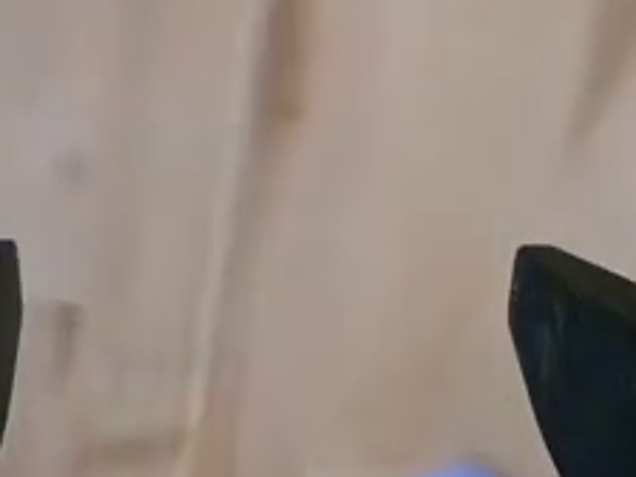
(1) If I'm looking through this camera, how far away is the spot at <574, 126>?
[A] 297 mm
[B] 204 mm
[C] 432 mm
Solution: [A]
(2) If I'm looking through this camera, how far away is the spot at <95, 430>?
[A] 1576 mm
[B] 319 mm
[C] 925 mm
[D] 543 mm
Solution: [B]
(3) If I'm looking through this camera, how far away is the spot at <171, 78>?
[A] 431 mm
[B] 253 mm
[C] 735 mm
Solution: [B]
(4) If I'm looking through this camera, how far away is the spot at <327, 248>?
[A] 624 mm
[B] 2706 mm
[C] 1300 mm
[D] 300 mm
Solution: [D]
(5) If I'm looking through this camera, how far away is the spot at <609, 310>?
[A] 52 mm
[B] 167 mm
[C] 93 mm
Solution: [C]
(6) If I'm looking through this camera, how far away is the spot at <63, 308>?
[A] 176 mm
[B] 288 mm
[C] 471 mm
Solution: [B]
